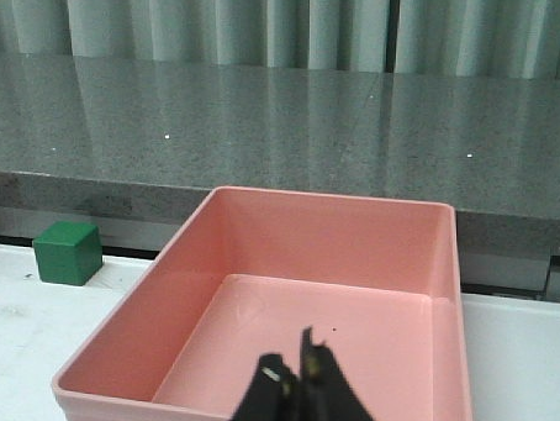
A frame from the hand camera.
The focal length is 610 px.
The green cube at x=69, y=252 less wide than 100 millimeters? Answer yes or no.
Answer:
yes
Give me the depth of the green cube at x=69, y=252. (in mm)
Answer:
623 millimeters
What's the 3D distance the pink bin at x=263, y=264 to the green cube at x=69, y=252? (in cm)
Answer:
19.8 centimeters
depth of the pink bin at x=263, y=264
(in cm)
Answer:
63.8 centimeters
